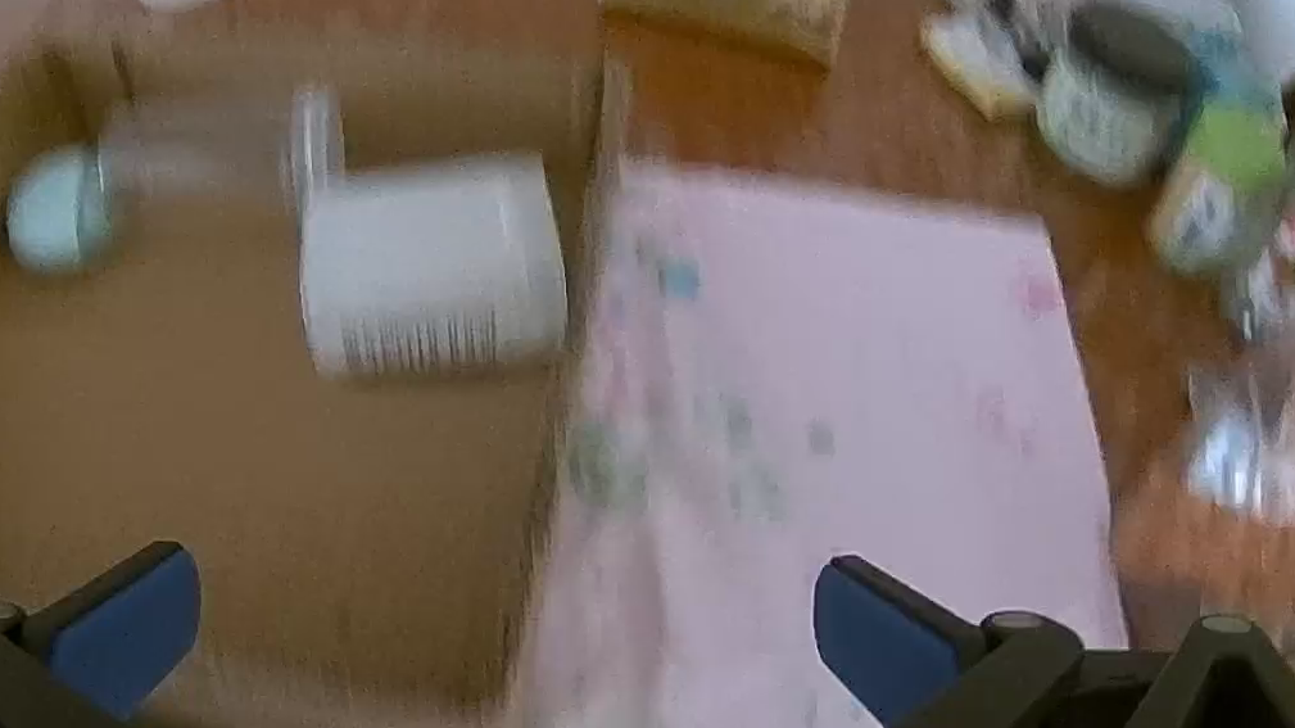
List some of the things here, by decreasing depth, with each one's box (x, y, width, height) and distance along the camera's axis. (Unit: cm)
- jar with dark lid: [1037, 1, 162, 186], 38.0 cm
- light green round object: [8, 146, 105, 127], 34.1 cm
- green-lidded container: [1147, 99, 140, 174], 33.4 cm
- light green round object: [1183, 101, 104, 92], 33.4 cm

